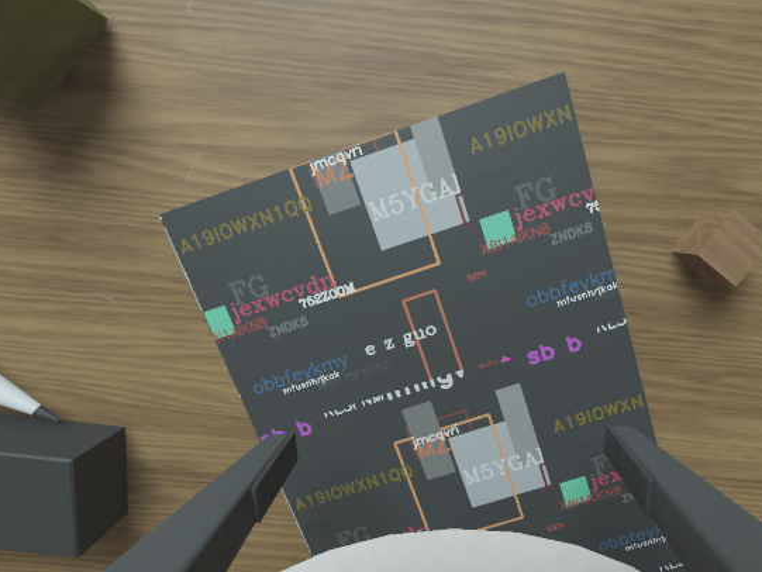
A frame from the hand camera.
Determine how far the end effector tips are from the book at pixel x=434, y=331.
0.043 m.

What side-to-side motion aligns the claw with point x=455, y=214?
0.002 m to the right.

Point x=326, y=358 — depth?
0.171 m.

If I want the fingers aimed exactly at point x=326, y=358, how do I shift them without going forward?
0.047 m to the left; 0.018 m up.

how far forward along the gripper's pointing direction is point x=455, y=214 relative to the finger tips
0.034 m.

